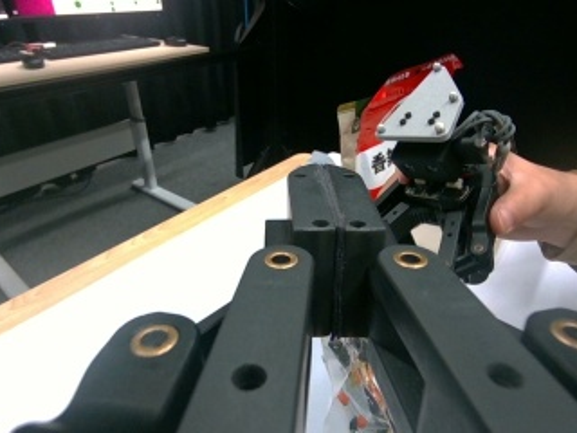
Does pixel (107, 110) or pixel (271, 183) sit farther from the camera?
Pixel (107, 110).
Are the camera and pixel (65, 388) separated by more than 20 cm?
Yep.
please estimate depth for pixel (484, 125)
24.9 cm.
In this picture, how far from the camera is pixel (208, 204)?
66.7 cm.
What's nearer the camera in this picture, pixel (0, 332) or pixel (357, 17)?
Pixel (0, 332).
